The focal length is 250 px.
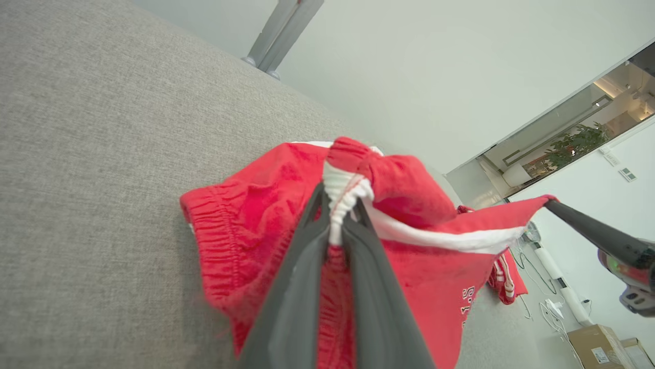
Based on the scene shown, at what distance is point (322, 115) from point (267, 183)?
0.22m

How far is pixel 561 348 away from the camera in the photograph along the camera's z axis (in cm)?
171.6

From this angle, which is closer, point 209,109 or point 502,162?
point 209,109

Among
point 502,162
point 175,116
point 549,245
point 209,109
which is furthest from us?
point 502,162

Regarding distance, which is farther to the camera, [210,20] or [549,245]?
[549,245]

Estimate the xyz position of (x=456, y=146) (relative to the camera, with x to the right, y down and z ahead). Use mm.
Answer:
(545, -125, 1053)

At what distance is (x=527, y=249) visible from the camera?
2.73 metres

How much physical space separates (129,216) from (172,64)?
0.15 m

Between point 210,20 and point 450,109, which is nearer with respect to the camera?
point 210,20

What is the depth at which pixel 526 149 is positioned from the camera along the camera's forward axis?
421.4 cm

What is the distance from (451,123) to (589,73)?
1.691 ft

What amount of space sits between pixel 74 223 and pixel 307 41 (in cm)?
60.0

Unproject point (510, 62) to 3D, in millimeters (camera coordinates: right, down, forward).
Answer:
(569, -353, 759)

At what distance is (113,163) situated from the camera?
0.14 m

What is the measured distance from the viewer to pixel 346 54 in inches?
25.33

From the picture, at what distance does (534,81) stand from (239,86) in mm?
1014

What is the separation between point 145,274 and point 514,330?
538 mm

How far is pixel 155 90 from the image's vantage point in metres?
0.19

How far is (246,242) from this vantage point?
0.448 ft

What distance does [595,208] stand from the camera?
281.7 cm

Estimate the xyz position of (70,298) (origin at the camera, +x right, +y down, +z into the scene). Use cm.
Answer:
(-11.0, 5.2, 10.0)

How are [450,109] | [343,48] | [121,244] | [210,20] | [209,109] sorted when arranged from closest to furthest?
[121,244] → [209,109] → [210,20] → [343,48] → [450,109]

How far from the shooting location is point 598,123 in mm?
3447
